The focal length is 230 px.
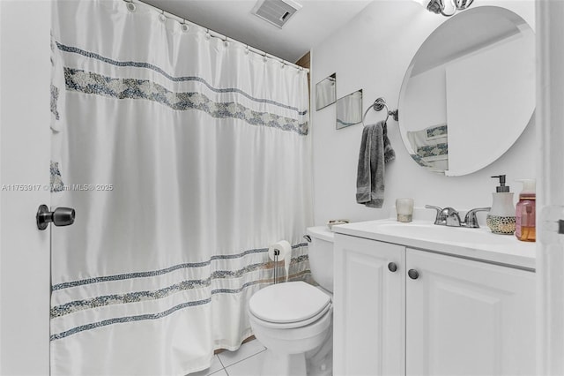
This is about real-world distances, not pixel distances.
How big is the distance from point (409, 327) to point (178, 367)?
122cm

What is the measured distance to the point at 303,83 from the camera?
6.28ft

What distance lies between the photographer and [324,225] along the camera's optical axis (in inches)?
70.2

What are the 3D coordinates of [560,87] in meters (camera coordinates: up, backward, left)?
(0.13, -0.29, -0.35)

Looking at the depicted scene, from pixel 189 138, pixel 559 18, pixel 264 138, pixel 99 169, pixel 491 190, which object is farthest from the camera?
pixel 264 138

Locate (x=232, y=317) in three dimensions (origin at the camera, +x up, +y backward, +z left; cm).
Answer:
(-82, -147, 31)

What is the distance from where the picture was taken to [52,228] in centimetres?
103

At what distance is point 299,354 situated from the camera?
1193 mm

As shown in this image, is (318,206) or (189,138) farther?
(318,206)

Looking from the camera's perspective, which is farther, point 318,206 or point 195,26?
point 318,206

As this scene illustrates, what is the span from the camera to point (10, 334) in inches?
15.6

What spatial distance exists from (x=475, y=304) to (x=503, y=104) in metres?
0.81

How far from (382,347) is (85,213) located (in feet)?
4.53

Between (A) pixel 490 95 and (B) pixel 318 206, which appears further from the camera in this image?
(B) pixel 318 206

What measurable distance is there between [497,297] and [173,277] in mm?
1361

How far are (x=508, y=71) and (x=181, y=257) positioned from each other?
5.74 feet

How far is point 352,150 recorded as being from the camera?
1.57m

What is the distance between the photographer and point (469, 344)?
0.61m

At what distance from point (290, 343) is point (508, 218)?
98cm

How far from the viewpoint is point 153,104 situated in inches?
49.5

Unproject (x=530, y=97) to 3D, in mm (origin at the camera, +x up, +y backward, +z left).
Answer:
(331, -854, -910)

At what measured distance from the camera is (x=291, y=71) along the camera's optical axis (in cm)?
185

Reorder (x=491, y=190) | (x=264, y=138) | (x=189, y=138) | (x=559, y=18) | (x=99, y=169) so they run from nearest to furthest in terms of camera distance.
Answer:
(x=559, y=18) < (x=491, y=190) < (x=99, y=169) < (x=189, y=138) < (x=264, y=138)
